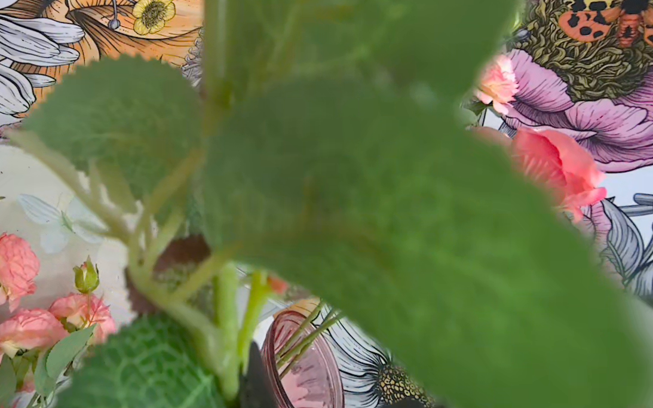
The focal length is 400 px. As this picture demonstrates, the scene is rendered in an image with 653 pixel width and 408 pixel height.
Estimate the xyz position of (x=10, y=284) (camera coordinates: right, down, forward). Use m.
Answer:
(-0.293, 0.074, 0.333)

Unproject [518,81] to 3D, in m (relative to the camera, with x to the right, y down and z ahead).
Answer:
(0.261, -0.167, 0.627)

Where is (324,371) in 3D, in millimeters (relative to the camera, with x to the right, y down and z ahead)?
(-8, 148, 426)

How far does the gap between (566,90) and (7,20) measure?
691 millimetres

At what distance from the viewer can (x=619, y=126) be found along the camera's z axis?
587mm

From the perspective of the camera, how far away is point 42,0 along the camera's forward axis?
13.51 inches

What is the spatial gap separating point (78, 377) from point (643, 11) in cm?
69.9

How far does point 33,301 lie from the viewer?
40.4cm

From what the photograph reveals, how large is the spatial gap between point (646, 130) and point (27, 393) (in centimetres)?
73.2

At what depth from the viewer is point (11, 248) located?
1.098 ft

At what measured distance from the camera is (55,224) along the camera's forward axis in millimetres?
465

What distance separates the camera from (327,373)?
0.43m

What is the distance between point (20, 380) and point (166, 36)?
1.314 feet

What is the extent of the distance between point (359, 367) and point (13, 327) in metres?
0.55

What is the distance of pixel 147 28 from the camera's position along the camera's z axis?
459 millimetres

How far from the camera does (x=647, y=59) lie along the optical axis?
0.57 m

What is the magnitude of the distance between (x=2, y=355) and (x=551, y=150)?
1.620 feet

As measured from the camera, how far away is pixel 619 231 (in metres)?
0.60
